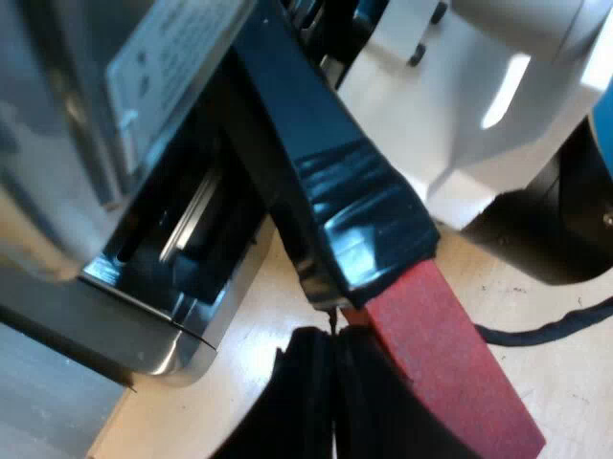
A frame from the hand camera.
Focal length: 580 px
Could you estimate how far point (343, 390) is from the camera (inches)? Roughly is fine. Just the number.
4
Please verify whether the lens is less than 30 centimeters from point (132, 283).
Yes.
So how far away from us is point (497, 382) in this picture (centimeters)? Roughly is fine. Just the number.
12
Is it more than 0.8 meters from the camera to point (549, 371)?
No.
